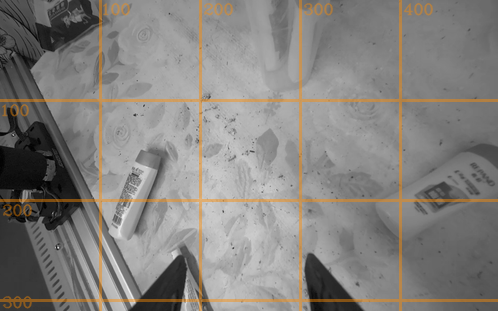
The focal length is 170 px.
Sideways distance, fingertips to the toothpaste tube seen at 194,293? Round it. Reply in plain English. 6 cm left, approximately.
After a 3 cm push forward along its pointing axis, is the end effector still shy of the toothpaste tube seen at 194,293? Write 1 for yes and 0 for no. 1
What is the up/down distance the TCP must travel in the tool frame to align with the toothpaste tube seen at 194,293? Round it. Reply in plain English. Should be 14 cm down.
